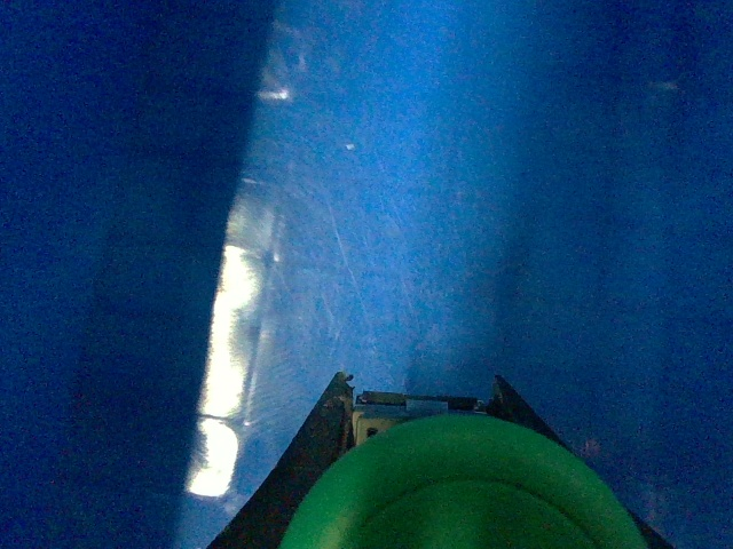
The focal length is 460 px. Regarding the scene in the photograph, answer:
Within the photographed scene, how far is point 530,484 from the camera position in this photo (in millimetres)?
60

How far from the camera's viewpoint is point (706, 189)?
185 mm

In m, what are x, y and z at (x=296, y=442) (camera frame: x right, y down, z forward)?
(-0.014, 0.027, 0.077)

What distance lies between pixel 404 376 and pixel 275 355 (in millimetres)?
50

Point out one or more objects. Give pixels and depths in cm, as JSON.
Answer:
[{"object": "blue container floor", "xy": [401, 229], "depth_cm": 17.6}, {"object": "green button", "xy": [458, 492], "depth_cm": 5.9}]

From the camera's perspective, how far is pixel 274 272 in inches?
6.90

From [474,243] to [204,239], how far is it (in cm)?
10.4

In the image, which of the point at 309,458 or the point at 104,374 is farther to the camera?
the point at 104,374

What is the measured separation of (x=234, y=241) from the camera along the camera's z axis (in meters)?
0.176

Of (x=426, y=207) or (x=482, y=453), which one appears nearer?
(x=482, y=453)

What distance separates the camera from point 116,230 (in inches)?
6.82

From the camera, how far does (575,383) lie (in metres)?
0.176

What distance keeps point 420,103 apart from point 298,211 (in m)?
0.066

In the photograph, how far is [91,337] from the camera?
169 millimetres

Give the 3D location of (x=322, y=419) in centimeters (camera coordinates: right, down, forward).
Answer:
(-1.0, 2.4, 8.2)

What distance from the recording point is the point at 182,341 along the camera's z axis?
17.2cm

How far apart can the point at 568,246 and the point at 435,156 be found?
6.4 centimetres
